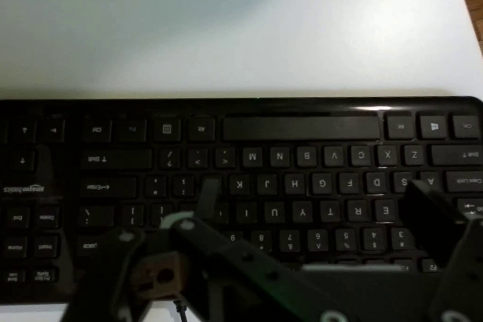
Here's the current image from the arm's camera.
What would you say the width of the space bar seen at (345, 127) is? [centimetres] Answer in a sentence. The real width of the space bar seen at (345, 127) is roughly 1.6 centimetres.
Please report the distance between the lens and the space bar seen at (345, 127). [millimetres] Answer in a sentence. Relative to the camera, the space bar seen at (345, 127) sits at a depth of 242 millimetres.
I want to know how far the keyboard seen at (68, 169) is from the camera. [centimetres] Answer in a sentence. Measured from the camera, the keyboard seen at (68, 169) is 23.4 centimetres away.
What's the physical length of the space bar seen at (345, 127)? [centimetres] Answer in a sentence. At full length, the space bar seen at (345, 127) measures close to 11.1 centimetres.
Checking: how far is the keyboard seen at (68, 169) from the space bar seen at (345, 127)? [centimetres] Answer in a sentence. The straight-line distance between the keyboard seen at (68, 169) and the space bar seen at (345, 127) is 19.4 centimetres.
